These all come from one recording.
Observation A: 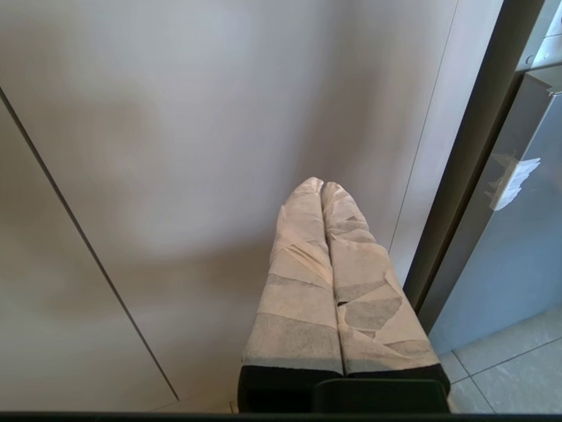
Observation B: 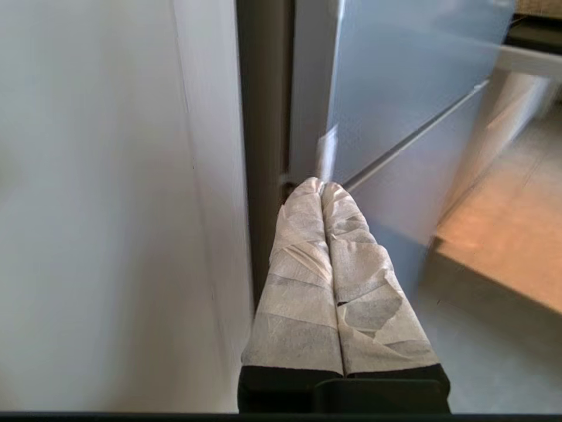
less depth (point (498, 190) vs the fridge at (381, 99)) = the fridge at (381, 99)
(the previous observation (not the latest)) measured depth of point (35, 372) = 554mm
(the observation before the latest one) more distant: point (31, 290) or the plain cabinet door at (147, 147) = point (31, 290)
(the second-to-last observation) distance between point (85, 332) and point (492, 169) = 634mm
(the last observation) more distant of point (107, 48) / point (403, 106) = point (403, 106)
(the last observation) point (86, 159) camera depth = 270mm
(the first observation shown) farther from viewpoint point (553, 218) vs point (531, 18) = point (553, 218)
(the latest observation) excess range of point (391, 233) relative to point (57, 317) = 405mm
